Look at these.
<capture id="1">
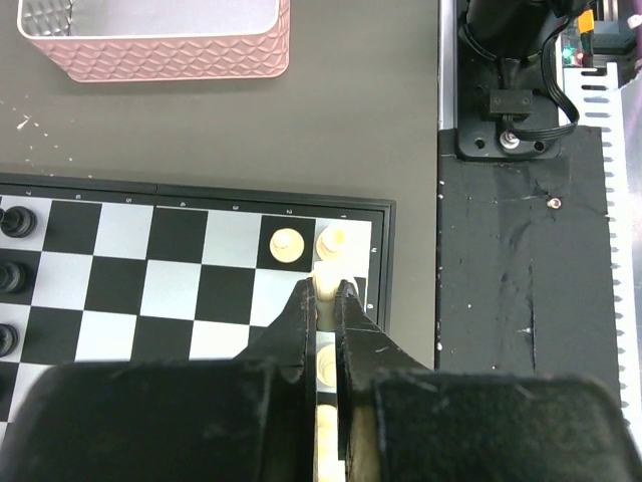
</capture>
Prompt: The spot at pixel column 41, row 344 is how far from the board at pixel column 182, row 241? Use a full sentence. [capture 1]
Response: The spot at pixel column 41, row 344 lies at a distance from the board at pixel column 182, row 241 of about 109 millimetres.

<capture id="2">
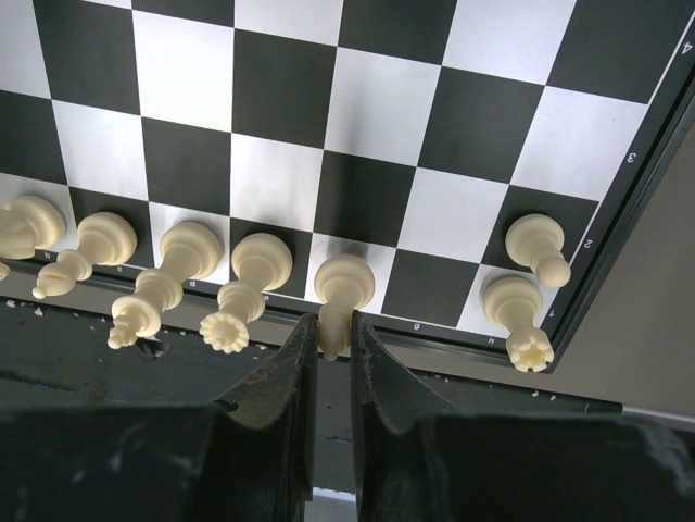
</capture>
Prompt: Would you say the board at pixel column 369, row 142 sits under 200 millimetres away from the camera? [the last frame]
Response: Yes

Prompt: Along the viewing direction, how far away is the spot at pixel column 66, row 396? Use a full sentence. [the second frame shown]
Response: The z-distance from the camera to the spot at pixel column 66, row 396 is 274 millimetres.

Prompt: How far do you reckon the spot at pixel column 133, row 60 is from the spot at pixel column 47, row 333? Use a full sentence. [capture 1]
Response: The distance separating the spot at pixel column 133, row 60 and the spot at pixel column 47, row 333 is roughly 190 millimetres.

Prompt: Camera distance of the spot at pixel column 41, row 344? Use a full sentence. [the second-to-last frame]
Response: The spot at pixel column 41, row 344 appears at a camera distance of 245 millimetres.

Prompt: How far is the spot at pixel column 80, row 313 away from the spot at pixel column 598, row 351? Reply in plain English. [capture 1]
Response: Straight-line distance, the spot at pixel column 80, row 313 to the spot at pixel column 598, row 351: 333 millimetres.

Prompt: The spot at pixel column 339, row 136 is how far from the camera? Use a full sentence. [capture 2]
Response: The camera's distance to the spot at pixel column 339, row 136 comes out to 156 millimetres.

